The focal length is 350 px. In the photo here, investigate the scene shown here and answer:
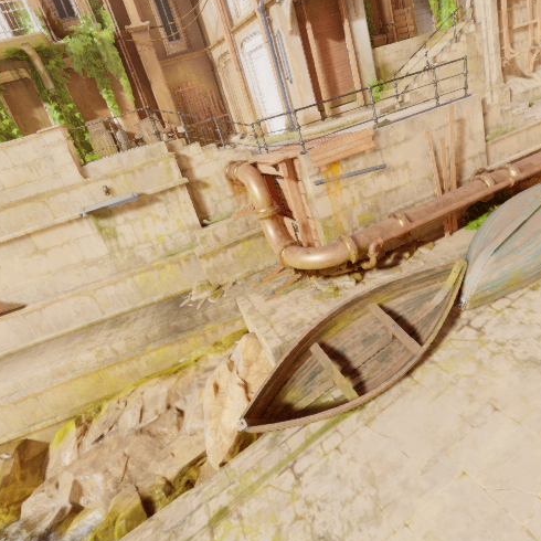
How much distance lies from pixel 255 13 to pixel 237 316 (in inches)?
440

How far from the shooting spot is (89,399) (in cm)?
1009

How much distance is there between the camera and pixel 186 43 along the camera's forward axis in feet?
52.5

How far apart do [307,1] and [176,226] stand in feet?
31.5

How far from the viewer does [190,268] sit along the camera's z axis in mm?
11234

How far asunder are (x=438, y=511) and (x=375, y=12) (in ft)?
59.2

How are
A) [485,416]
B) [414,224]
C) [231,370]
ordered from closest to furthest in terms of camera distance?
1. [485,416]
2. [414,224]
3. [231,370]

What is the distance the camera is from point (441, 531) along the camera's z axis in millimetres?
4950

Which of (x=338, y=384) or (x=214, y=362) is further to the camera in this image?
(x=214, y=362)

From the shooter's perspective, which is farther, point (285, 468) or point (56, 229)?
point (56, 229)

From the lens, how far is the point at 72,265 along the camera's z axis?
1075cm

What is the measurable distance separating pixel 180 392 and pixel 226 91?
13.8 meters

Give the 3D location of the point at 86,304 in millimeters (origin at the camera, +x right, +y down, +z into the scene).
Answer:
(-5619, 977, 11034)

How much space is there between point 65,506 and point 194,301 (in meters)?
5.61

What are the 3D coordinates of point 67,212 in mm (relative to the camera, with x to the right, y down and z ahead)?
(-5855, -1715, 10177)

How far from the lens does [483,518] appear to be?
4855 millimetres

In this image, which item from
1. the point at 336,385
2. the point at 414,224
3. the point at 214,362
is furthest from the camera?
the point at 214,362

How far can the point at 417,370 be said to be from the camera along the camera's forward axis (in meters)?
7.03

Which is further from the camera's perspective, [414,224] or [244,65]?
[244,65]

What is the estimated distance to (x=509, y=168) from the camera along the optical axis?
9.15 meters

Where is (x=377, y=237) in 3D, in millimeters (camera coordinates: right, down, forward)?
(2419, -767, 7940)

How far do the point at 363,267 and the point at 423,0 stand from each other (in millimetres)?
16505

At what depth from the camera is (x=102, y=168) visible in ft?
32.9
